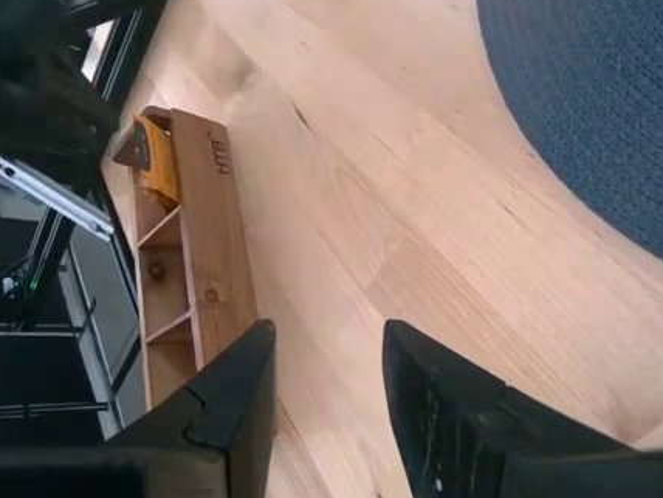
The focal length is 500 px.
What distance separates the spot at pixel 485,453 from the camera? Maybe 6.6 centimeters.
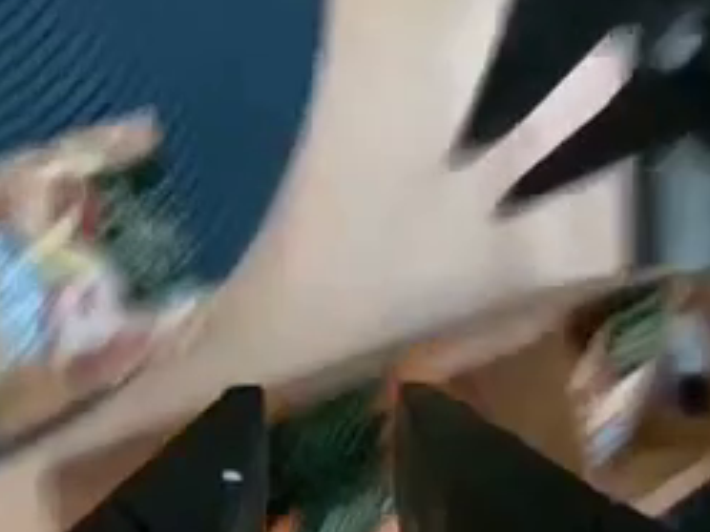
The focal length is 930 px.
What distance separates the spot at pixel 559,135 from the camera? Maybe 39.3 centimeters.
